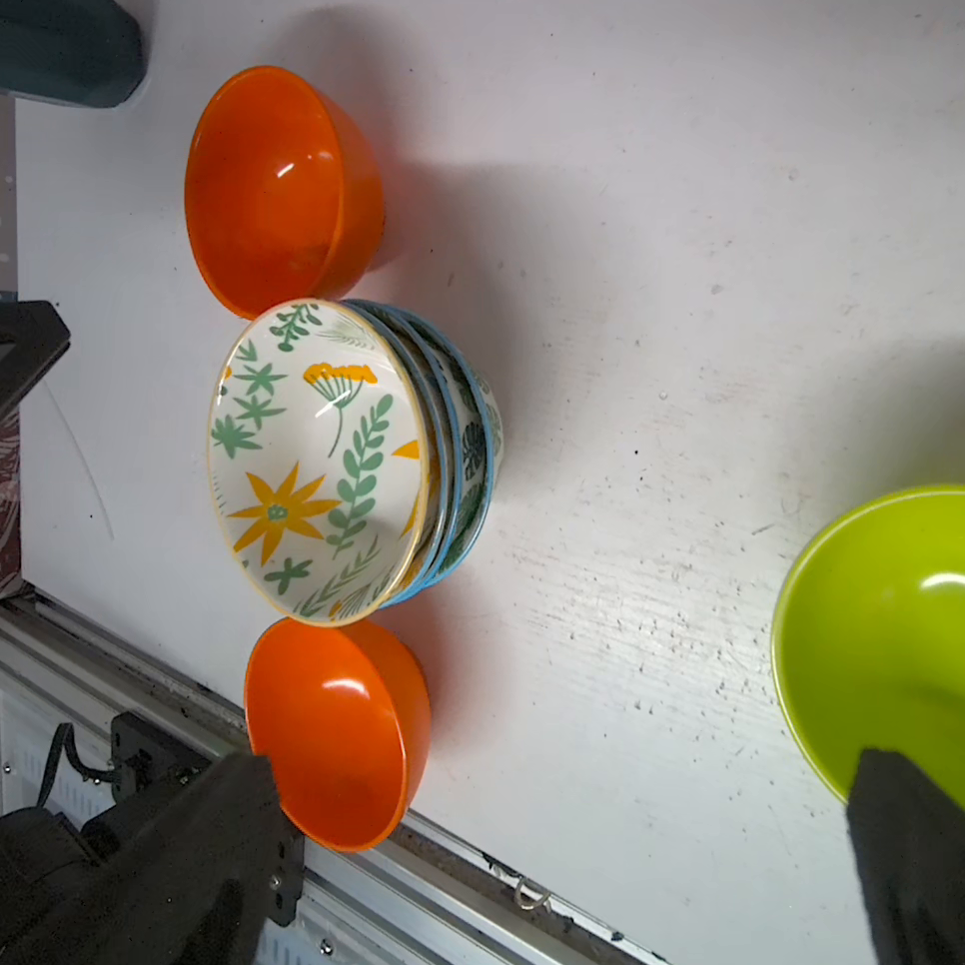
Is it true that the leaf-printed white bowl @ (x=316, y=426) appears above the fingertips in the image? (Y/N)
Y.

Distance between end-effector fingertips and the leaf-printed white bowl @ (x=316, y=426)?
9.5in.

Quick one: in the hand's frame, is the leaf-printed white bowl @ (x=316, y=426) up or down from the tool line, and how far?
2.2in down.

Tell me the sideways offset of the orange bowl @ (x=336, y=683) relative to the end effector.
4.9in to the left.

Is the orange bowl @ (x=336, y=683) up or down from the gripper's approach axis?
Down.

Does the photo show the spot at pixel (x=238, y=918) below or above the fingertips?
Below.

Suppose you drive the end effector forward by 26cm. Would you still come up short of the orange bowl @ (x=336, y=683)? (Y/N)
N.

